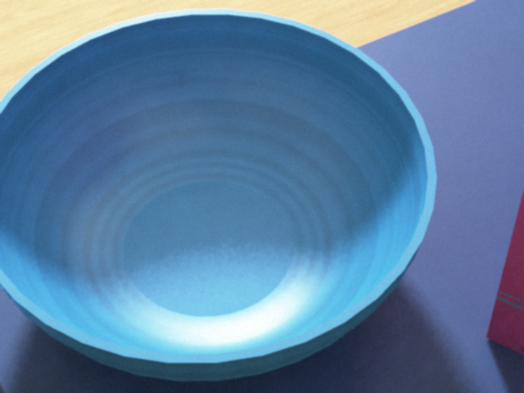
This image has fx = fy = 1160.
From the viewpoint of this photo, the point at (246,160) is 46.4 centimeters away.
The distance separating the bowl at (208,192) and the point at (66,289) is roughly 7.2 centimeters.
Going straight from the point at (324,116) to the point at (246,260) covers 6.7 centimeters.
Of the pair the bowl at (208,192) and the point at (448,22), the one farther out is the point at (448,22).
